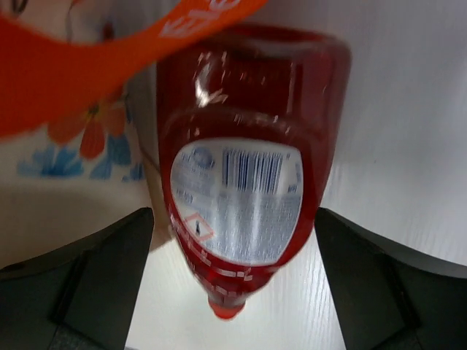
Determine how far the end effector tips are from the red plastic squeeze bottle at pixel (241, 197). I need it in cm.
1.3 centimetres
